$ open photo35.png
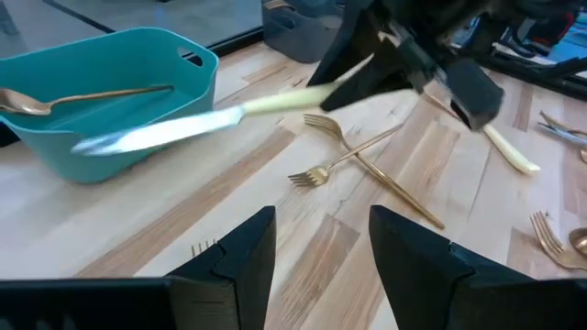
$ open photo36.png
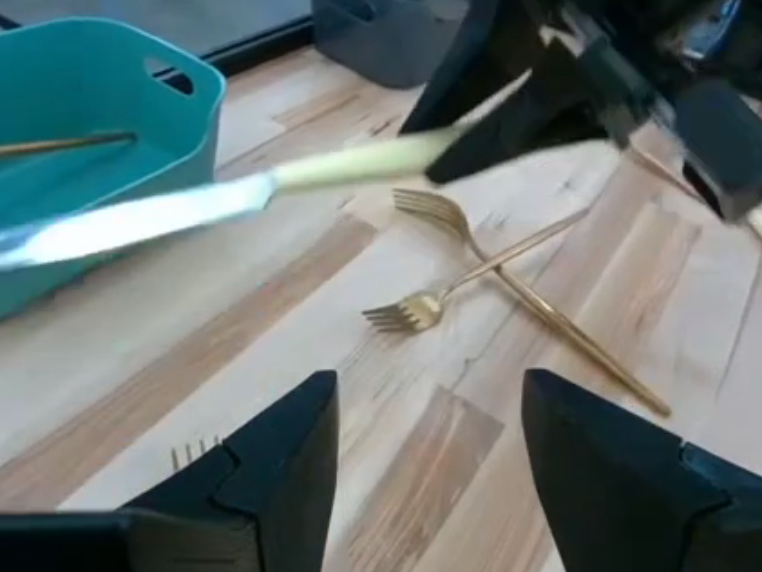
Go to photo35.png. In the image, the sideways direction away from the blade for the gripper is right.
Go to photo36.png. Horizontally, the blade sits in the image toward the left.
